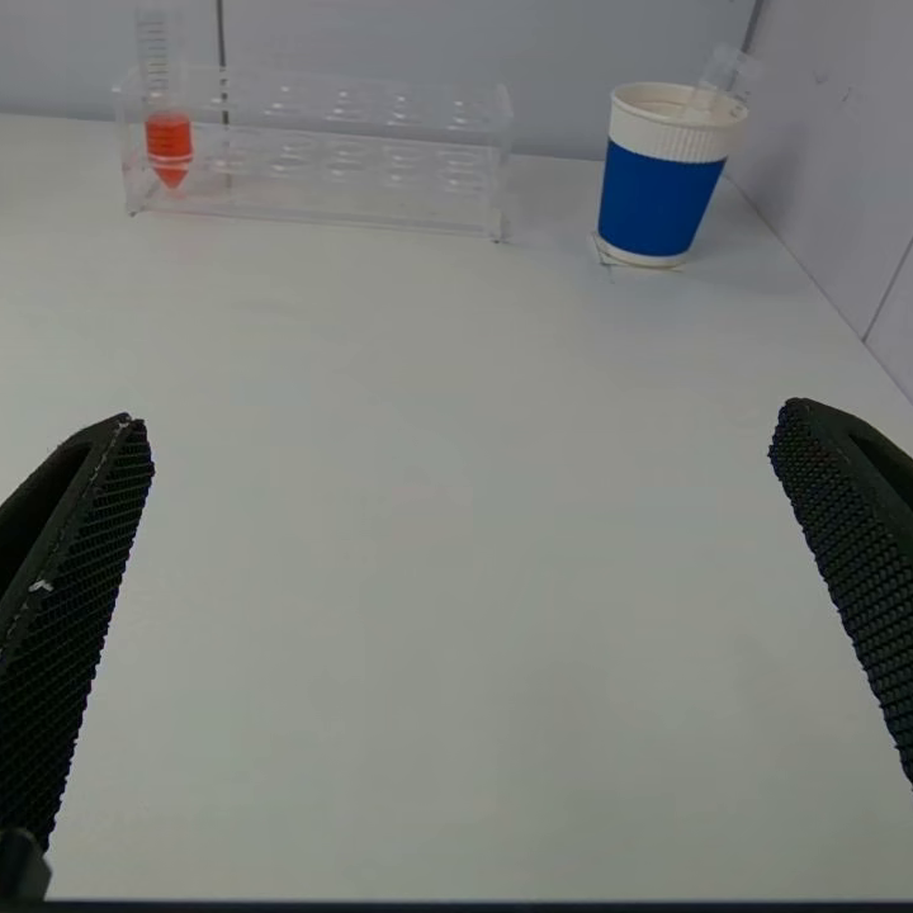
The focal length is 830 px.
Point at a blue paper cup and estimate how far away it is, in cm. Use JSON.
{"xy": [671, 147], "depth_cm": 45.5}
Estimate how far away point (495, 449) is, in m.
0.35
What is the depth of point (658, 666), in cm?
26.9
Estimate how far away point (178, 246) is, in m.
0.48
